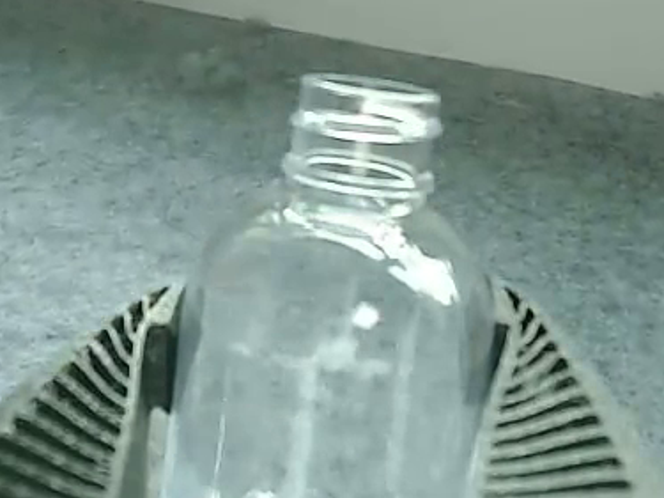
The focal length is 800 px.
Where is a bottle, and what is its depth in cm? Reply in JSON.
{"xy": [335, 339], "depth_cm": 10.6}
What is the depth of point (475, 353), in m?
0.110
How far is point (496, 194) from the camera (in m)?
0.370
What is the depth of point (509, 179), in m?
0.380
